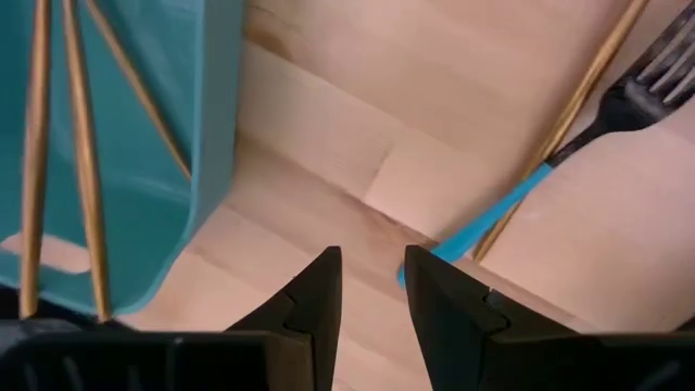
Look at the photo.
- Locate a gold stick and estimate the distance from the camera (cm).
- column 565, row 121, 15 cm
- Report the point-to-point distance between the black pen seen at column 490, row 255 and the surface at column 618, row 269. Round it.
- Not found.
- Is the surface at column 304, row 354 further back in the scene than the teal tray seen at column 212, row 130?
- No.
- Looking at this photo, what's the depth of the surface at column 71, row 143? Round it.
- 21 cm.
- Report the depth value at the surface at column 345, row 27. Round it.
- 15 cm.
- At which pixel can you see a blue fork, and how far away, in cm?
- column 502, row 206, 16 cm
